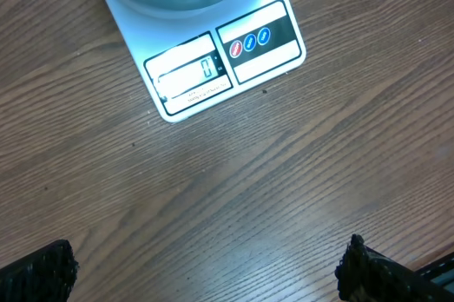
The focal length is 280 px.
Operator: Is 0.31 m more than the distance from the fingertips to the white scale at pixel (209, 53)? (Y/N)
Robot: Y
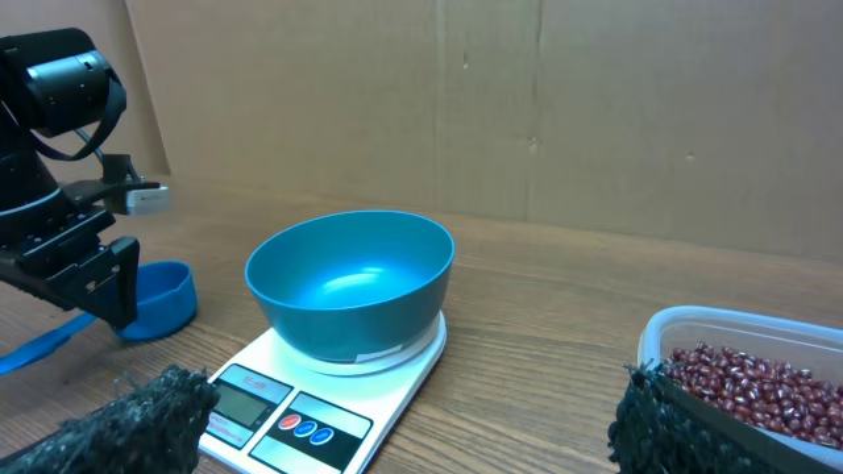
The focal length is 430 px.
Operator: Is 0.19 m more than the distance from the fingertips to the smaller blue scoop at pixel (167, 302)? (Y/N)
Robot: N
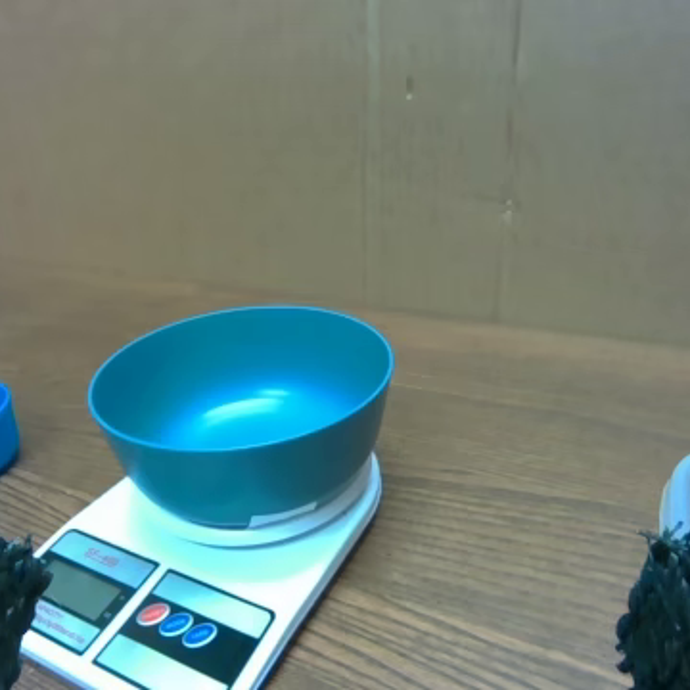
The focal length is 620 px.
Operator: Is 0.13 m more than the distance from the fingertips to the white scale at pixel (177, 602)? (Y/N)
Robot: N
